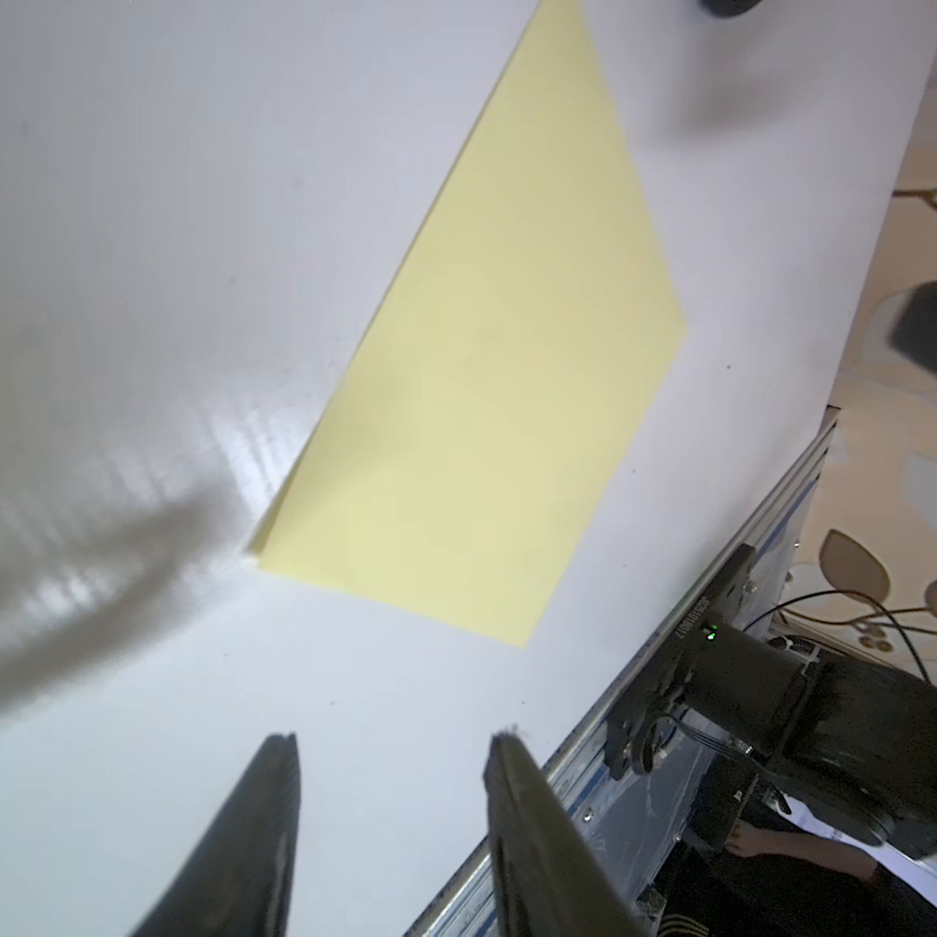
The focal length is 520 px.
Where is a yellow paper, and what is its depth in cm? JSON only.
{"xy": [472, 437], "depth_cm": 14.9}
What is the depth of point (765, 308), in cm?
27.5
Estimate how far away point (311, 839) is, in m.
0.164
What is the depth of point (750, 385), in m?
0.301
